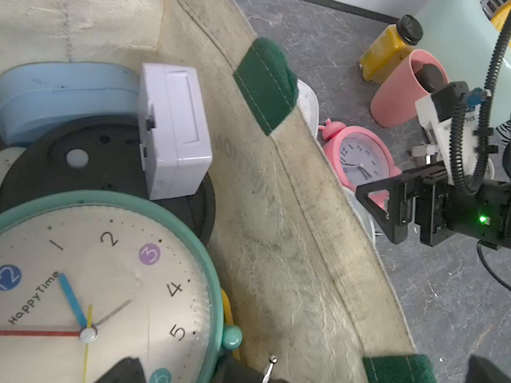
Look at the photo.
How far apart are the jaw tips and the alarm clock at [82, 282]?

Looks like 12.6 cm.

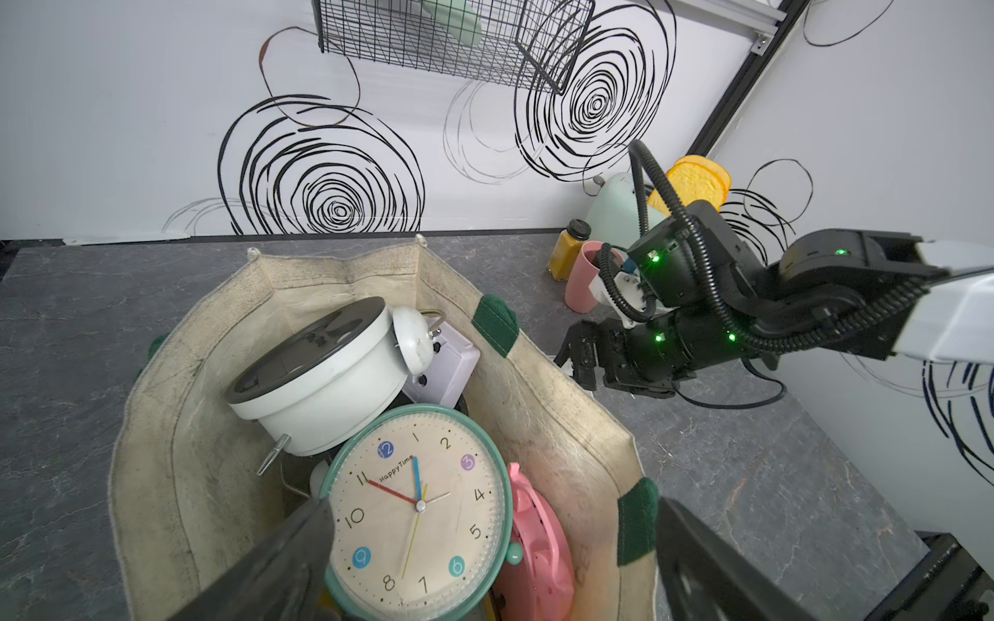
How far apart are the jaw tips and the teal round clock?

Looks like 15.7 cm.

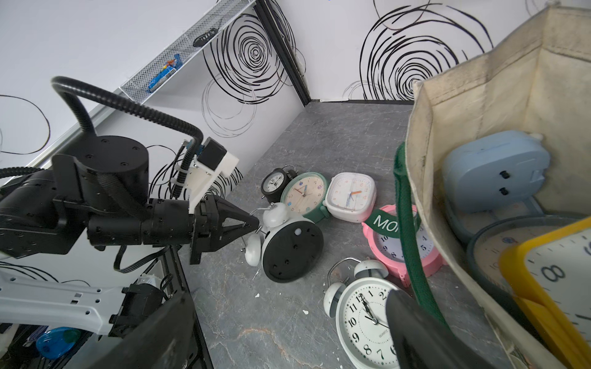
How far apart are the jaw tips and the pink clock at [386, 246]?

Looks like 28.9 cm.

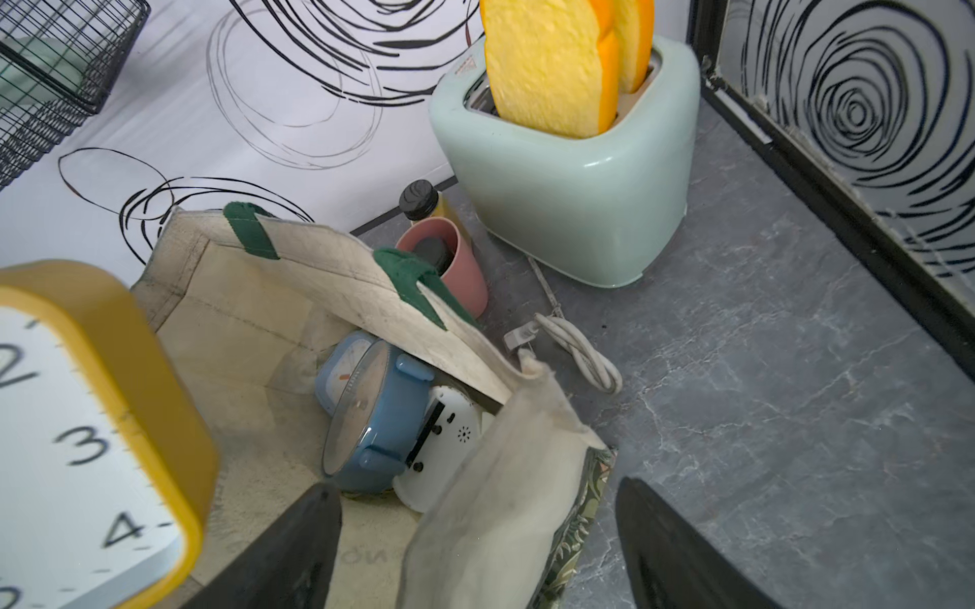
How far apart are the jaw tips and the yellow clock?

Looks like 10.0 cm.

